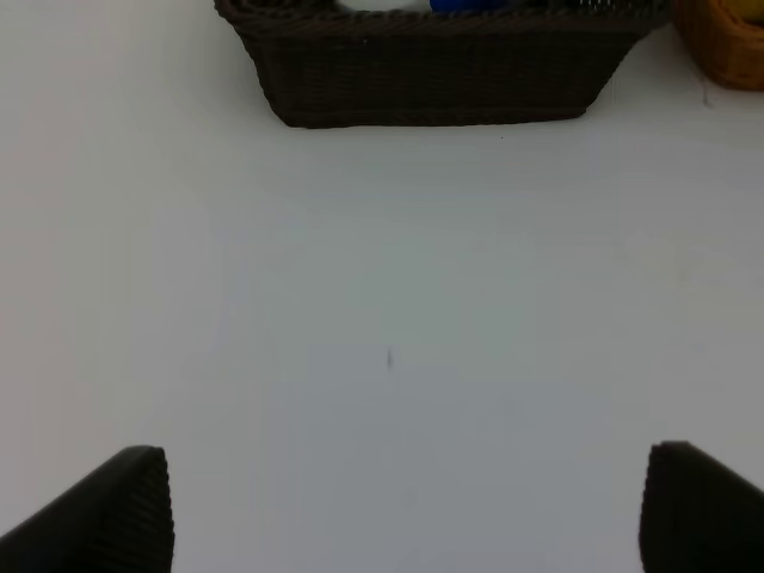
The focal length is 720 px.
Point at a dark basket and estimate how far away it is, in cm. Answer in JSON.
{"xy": [442, 79], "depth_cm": 50.1}
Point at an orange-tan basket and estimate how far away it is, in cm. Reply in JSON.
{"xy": [729, 48], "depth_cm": 54.7}
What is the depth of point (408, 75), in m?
0.50
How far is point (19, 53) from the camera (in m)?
0.56
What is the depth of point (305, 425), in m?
0.40
